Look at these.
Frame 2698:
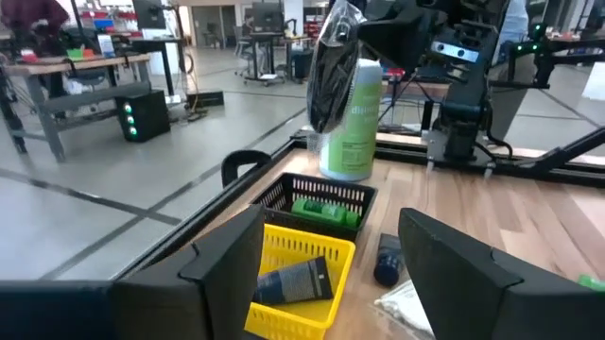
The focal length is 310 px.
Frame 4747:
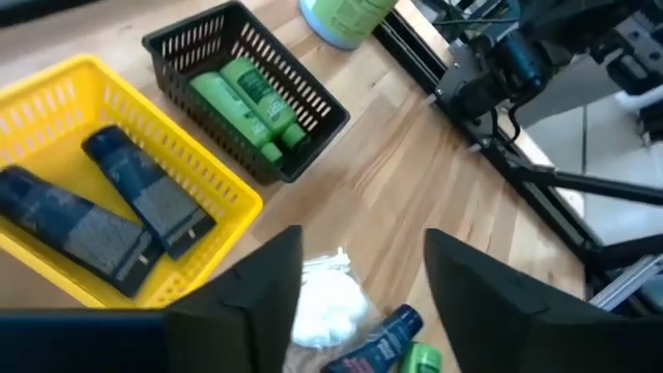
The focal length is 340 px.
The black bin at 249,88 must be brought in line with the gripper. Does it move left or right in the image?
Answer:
right
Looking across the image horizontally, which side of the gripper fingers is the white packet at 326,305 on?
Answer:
left
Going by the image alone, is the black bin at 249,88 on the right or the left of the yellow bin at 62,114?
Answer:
right
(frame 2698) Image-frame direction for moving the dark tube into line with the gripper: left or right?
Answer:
right
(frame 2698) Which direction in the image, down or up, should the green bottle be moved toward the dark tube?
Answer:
down
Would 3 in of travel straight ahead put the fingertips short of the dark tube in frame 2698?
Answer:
yep
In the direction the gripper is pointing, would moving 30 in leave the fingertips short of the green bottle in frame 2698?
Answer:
nope
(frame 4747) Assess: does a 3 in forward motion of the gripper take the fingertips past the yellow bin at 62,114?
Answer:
nope
